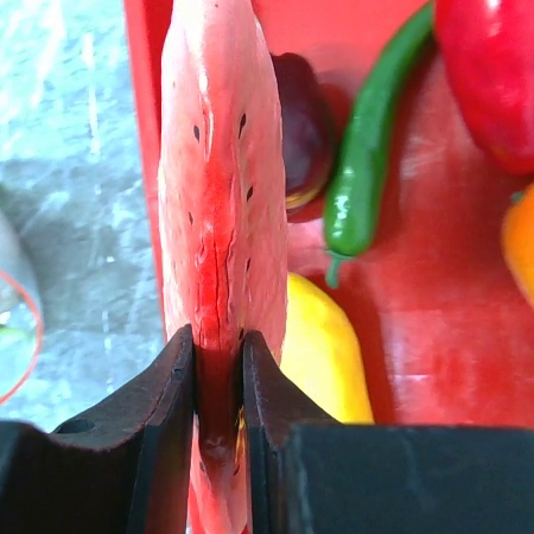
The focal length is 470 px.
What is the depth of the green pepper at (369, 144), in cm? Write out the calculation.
Actual size ≈ 14.4 cm
Edge pixels: (330, 286), (404, 22)
Apparent size = √((404 − 330)² + (286 − 22)²) = 274 px
Distance from the camera = focal length × actual size ÷ apparent size = 470 × 14.4 ÷ 274 = 24.7 cm
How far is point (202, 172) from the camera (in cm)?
10.4
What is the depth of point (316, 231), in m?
0.285
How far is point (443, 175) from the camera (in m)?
0.248
